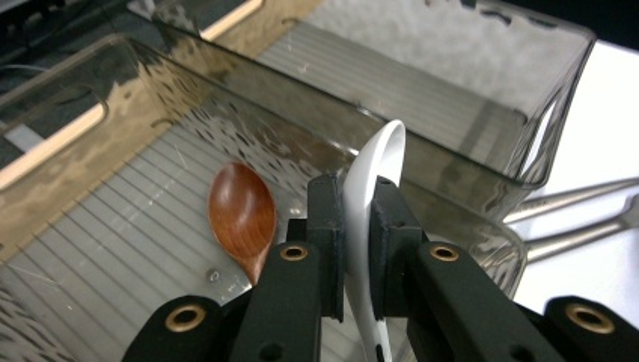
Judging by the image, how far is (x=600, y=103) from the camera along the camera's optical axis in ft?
0.938

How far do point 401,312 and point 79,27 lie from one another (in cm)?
187.9

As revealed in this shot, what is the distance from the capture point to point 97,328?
0.183 m

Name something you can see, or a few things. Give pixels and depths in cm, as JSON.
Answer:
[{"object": "brown wooden spoon", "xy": [243, 216], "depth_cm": 19.6}, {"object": "white spoon", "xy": [369, 181], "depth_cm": 9.3}]

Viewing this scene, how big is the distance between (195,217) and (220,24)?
0.171 metres

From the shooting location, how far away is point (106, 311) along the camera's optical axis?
0.187 m

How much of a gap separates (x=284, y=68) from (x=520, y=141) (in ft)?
0.692

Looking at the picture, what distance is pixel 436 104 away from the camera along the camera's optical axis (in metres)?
0.282

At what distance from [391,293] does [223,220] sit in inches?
5.45

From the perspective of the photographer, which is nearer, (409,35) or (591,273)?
(591,273)

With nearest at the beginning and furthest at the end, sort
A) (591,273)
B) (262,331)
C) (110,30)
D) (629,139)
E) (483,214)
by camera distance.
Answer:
(262,331) → (483,214) → (591,273) → (629,139) → (110,30)

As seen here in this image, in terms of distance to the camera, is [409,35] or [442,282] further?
[409,35]

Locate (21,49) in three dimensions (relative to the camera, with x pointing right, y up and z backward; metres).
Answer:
(-1.231, 0.544, -1.348)

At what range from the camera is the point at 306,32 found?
33.7cm

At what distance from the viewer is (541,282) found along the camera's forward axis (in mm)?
200

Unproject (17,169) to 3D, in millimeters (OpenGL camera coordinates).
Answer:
(-183, 6, -197)

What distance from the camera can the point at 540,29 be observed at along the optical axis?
23.1cm

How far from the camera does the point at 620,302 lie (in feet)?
0.641
